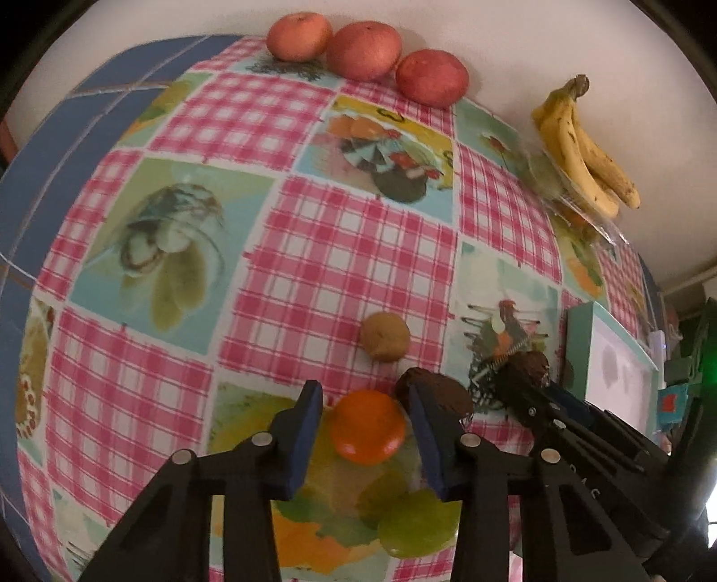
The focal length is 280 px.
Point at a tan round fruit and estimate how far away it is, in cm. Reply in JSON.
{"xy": [386, 337], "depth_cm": 13.1}
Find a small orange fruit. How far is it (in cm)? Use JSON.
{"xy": [368, 425], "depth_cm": 11.1}
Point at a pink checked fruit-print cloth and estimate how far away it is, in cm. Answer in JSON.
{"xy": [341, 251], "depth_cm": 15.5}
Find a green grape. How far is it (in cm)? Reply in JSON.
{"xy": [417, 522], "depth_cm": 10.2}
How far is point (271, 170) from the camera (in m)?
0.153
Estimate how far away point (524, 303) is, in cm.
18.9
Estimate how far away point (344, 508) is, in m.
0.122
